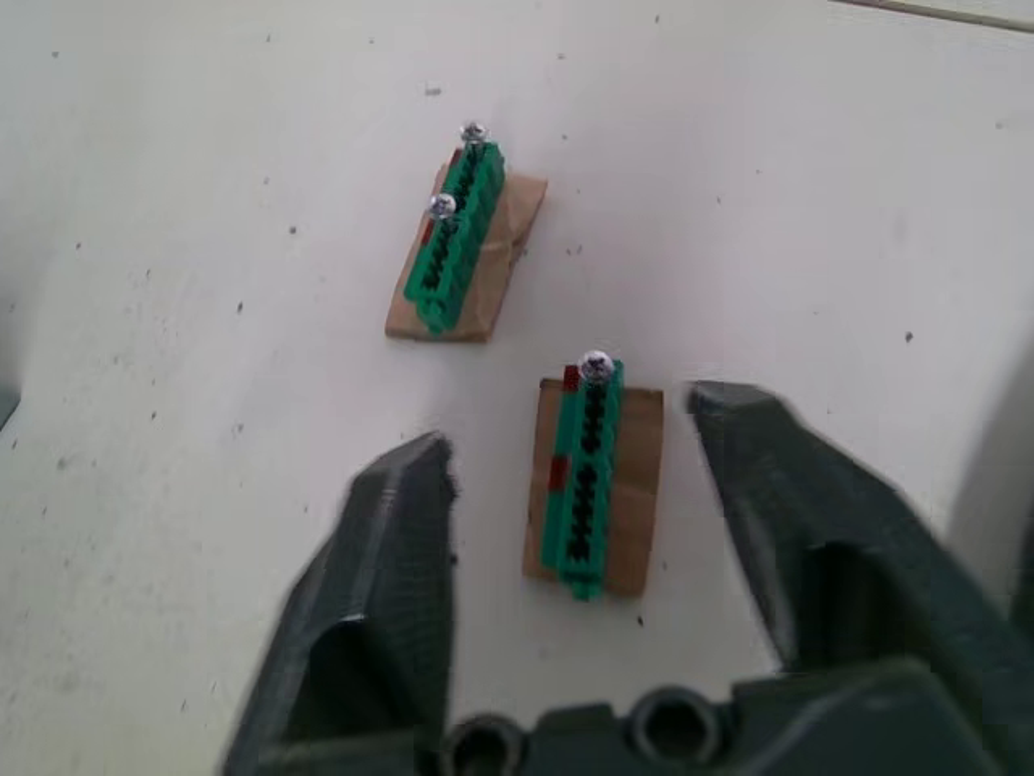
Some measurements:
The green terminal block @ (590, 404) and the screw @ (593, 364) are 0.8cm apart.
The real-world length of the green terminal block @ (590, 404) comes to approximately 3.8cm.
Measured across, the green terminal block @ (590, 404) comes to 1.1cm.
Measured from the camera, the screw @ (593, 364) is 12.0cm away.
